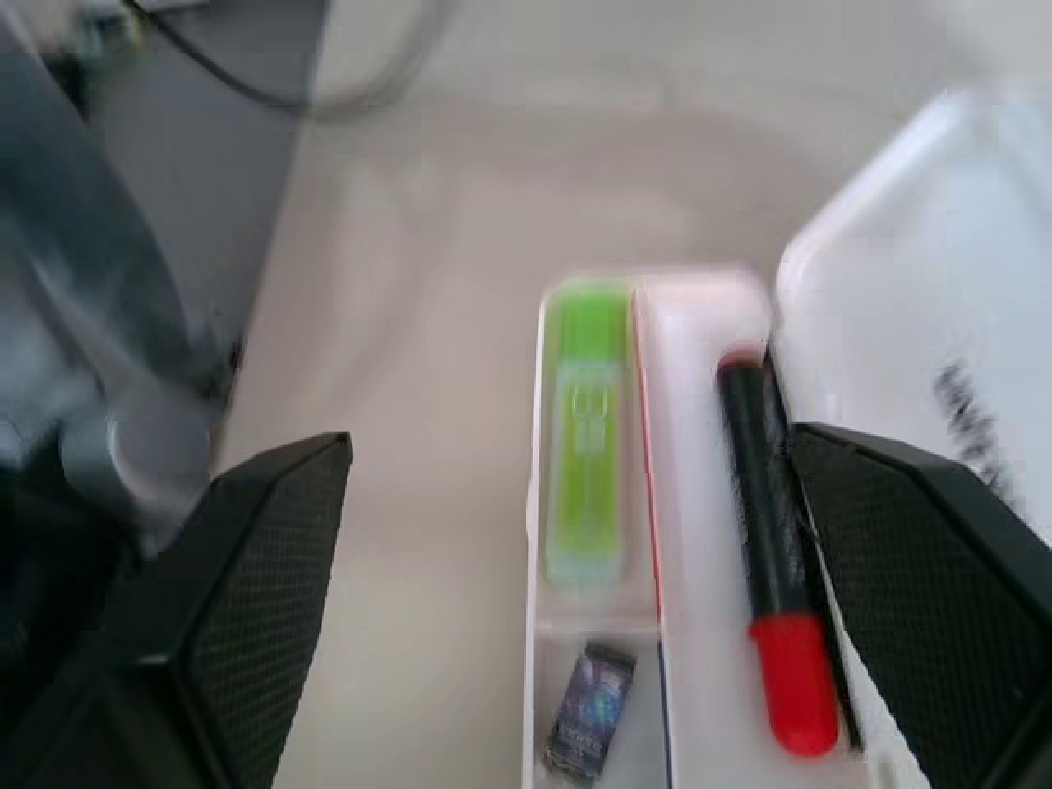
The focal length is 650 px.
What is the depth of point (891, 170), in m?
0.183
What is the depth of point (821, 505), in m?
0.094
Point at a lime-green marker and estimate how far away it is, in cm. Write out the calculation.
Location: (585, 538)
Opposite edges: (552, 434), (623, 436)
Size in pixels = √((623 − 552)² + (436 − 434)²) = 71 px
Real size ≈ 2.4 cm
Distance from the camera = focal length × real size ÷ size in pixels = 650 × 2.4 ÷ 71 = 22.0 cm
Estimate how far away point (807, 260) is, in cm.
21.5
